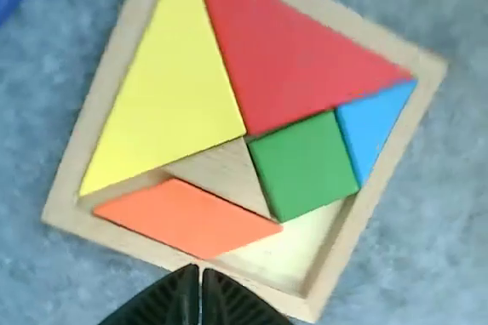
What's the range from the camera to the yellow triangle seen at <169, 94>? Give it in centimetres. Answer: 14 centimetres from the camera.
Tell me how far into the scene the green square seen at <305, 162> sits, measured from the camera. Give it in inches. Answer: Roughly 6 inches from the viewpoint.
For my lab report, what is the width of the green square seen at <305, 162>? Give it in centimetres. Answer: Approximately 4 centimetres.
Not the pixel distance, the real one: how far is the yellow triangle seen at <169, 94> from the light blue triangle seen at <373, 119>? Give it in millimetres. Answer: I get 79 millimetres.
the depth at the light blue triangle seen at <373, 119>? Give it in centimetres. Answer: Around 15 centimetres.
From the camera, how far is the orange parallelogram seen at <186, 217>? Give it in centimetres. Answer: Its depth is about 15 centimetres.
